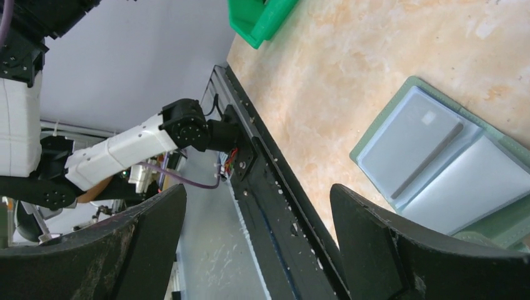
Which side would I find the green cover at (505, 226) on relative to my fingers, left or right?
Right.

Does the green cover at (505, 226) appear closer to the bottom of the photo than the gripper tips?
Yes.

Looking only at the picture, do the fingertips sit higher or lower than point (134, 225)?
Higher.

